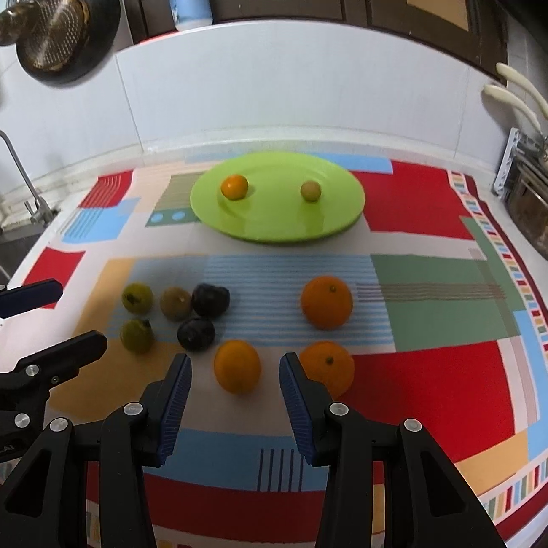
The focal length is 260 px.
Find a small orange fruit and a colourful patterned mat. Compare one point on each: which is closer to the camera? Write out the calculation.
Small orange fruit: pixel (235, 186), depth ≈ 29.7 cm
Colourful patterned mat: pixel (420, 295), depth ≈ 20.0 cm
Comparison: 20.0 < 29.7
Answer: colourful patterned mat
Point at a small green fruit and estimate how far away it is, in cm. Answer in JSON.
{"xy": [311, 191], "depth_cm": 28.2}
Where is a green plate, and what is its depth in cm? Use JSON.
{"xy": [332, 219], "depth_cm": 25.6}
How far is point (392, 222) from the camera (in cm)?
26.6
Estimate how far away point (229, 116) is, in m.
0.345
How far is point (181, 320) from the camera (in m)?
0.214
